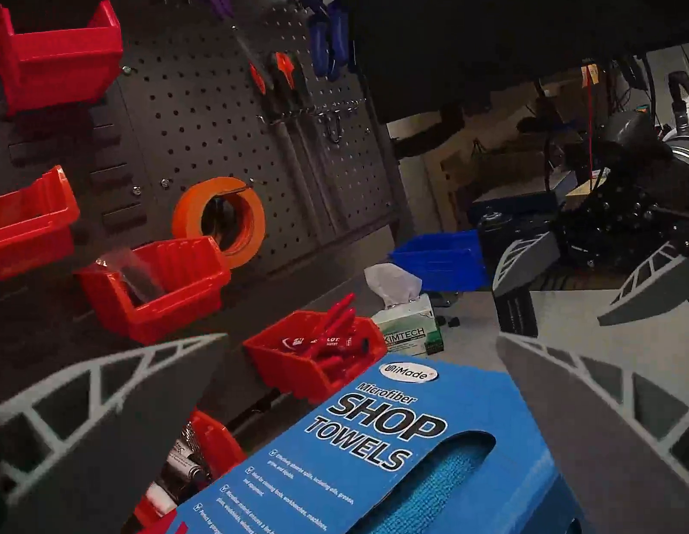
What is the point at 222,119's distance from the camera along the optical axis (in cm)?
58.4

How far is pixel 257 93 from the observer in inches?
24.63

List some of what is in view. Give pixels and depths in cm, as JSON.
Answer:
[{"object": "shop towel", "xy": [402, 519], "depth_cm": 20.6}]

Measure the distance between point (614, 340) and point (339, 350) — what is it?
1.301 ft

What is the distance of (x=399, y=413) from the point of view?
27.4 centimetres

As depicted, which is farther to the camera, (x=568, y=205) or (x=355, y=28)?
(x=568, y=205)

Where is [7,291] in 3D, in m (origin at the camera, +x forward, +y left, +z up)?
(0.401, 0.351, -0.031)

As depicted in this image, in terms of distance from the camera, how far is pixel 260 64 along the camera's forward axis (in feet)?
1.77

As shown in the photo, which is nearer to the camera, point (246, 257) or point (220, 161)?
point (246, 257)

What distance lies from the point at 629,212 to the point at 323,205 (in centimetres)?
48.9

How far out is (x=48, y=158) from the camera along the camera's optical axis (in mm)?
429

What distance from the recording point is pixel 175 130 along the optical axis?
53.5 cm

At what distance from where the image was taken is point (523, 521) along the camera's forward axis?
171 millimetres

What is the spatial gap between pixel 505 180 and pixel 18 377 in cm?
119.3

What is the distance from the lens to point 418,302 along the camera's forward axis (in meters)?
0.74

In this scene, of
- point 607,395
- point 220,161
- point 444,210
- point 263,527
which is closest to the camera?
point 607,395

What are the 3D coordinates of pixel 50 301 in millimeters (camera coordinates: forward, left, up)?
(430, 318, -42)

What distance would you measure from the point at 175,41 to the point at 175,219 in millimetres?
258
